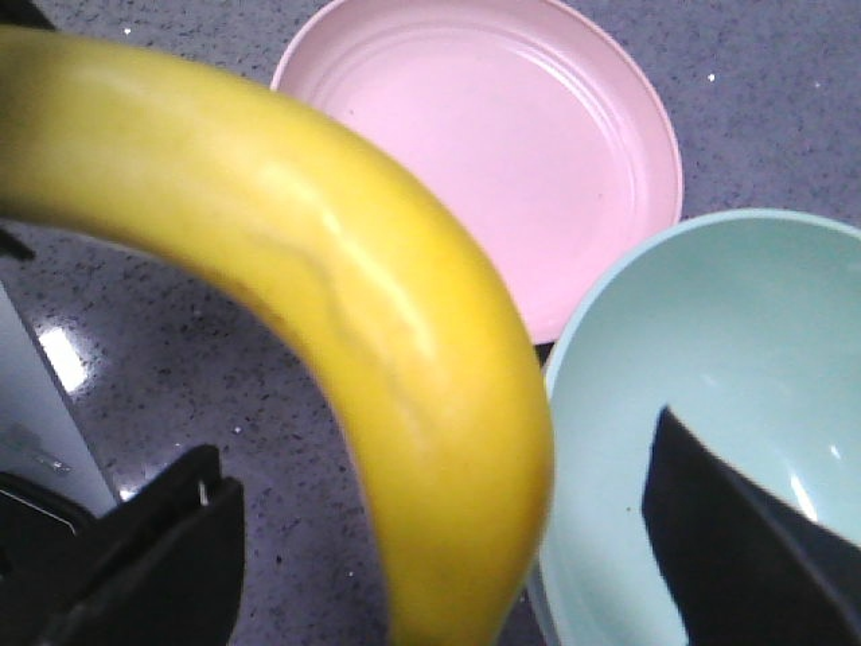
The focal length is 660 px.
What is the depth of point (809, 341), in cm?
27.6
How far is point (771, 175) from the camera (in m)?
0.372
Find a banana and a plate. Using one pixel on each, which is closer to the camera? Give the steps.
Banana: pixel (338, 295), depth ≈ 10.3 cm
Plate: pixel (510, 150), depth ≈ 33.5 cm
Comparison: 10.3 < 33.5
Closer to the camera: banana
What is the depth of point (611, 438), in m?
0.279
